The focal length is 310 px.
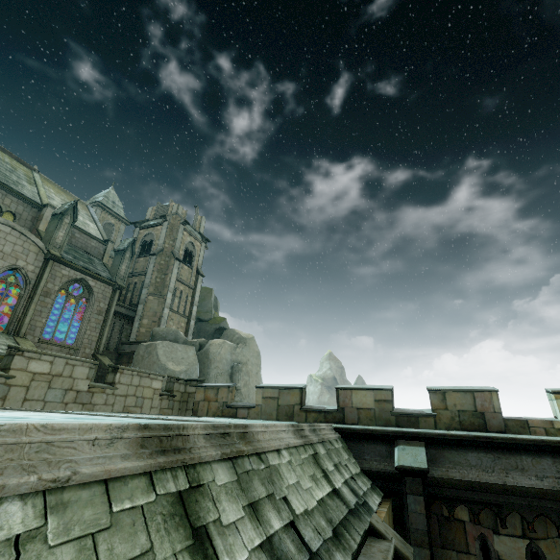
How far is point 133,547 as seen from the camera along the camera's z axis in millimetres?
2119

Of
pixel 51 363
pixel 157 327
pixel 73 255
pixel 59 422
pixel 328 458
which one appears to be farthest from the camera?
pixel 157 327

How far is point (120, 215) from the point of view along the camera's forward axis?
45485mm

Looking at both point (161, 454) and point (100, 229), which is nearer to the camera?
point (161, 454)

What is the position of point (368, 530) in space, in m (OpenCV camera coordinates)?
(1.68, 4.75, 5.81)

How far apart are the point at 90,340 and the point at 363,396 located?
23.2m

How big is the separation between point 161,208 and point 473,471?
37588 mm

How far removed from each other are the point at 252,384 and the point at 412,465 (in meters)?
26.3

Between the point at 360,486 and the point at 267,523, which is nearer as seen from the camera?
the point at 267,523

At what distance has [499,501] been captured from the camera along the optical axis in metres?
7.11

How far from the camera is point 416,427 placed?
37.3 ft

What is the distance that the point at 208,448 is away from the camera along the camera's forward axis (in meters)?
3.54

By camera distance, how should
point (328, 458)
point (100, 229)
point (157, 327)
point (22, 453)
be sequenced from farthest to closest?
point (100, 229)
point (157, 327)
point (328, 458)
point (22, 453)

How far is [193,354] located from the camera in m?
27.9

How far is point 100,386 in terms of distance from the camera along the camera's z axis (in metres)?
11.7

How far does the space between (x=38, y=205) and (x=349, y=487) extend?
31.1 meters

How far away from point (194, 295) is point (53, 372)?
24.9 m

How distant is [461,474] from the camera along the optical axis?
24.6 ft

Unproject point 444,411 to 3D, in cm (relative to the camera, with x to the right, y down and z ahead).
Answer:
(607, 486, 1123)

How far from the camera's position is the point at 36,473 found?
1.94 m

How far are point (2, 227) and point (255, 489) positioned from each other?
25.8 meters

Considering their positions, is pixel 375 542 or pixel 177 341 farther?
pixel 177 341

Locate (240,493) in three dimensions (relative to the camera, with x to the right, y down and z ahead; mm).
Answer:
(-436, 2380, 3454)
